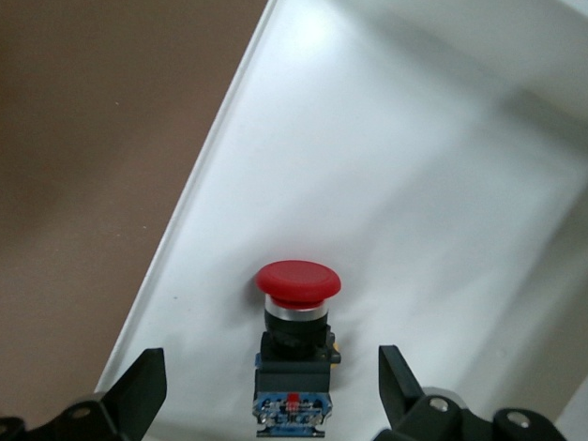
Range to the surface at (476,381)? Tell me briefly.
Seen from the camera, the surface at (476,381) lies at a depth of 20.6 cm.
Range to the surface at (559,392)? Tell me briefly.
Seen from the camera, the surface at (559,392) lies at a depth of 18.8 cm.
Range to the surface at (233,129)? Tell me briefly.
Seen from the camera, the surface at (233,129) lies at a depth of 17.7 cm.
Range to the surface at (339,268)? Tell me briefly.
Seen from the camera, the surface at (339,268) lies at a depth of 19.1 cm.
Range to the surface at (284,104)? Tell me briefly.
Seen from the camera, the surface at (284,104) lies at a depth of 17.5 cm.
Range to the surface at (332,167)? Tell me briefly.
Seen from the camera, the surface at (332,167) lies at a depth of 18.1 cm.
